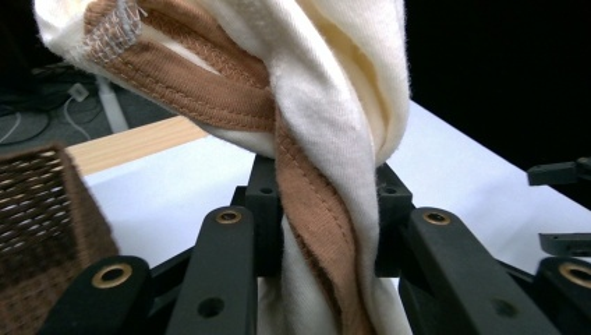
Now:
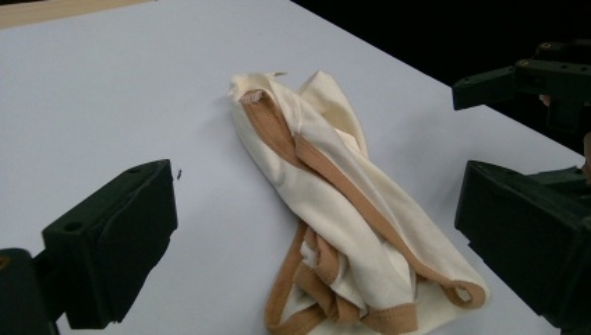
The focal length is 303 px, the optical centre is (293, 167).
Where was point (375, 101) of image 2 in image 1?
[462, 186]
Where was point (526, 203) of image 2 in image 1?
on the gripper
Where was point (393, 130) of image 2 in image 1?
[474, 212]
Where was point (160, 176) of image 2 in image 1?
on the gripper
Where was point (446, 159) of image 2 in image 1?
[515, 240]
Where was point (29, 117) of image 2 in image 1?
hidden
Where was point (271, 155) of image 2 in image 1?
hidden
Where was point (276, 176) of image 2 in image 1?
hidden
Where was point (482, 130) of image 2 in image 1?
[554, 218]
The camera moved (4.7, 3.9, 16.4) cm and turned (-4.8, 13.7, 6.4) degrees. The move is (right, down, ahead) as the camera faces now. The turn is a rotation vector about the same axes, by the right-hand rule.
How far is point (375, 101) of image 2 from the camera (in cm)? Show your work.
In image 1: (462, 186)
Lens distortion: small
Without the rotation = (462, 186) rotated by (4.8, -13.7, -6.4) degrees = (377, 147)
Shift in y = 147 - 101 = 46 px
Pixels from centre = 147 - 167 = -20 px
Depth = (focal length · move down - pixels from centre · move ahead) / shift = (303 · 3.9 - (-20) · 16.4) / 46 = (1181.7 - (-328)) / 46 = 1509.7 / 46 = 32.8 cm
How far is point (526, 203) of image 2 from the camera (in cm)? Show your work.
In image 1: it moves with the camera, so can't triangulate
Estimated depth ≈ 6.5 cm
